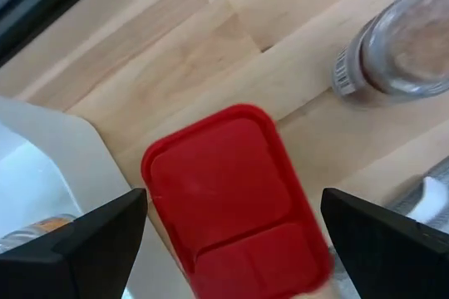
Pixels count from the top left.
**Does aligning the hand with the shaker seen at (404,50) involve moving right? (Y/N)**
Y

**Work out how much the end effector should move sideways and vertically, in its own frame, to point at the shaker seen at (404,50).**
It's 5.9 cm right and 5.7 cm up.

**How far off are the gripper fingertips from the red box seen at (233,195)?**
I'd put it at 2.4 cm.

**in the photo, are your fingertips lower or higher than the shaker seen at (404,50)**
The fingertips are lower in the photo.

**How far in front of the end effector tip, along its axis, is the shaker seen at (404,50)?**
Roughly 0.6 cm.

